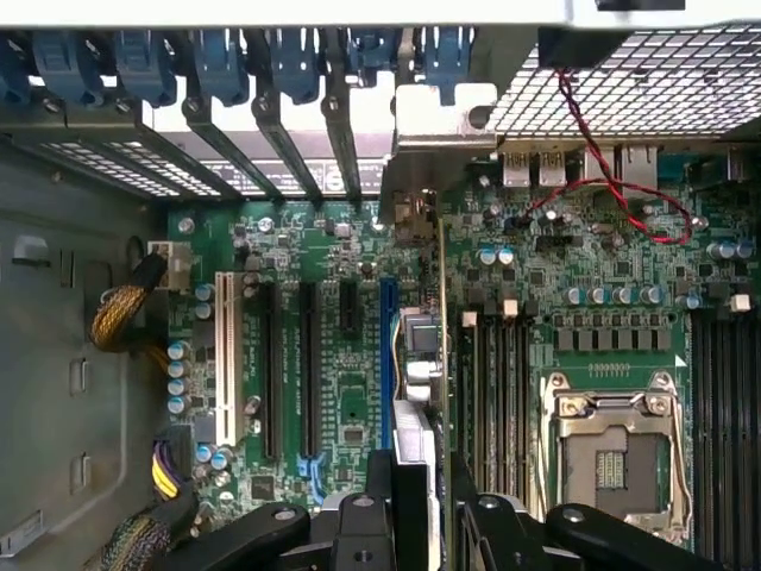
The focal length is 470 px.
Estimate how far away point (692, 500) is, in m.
0.244
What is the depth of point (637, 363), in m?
0.244
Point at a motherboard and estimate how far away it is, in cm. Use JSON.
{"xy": [353, 415], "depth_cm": 24.3}
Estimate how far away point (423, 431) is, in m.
0.127
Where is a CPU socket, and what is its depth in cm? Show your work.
Position in the image: (612, 459)
Edge pixels: (540, 456), (683, 456)
Size in the image = 683 − 540 = 143 px
True size ≈ 7.4 cm
Distance from the camera = focal length × true size / size in the image = 470 × 7.4 / 143 = 24.3 cm
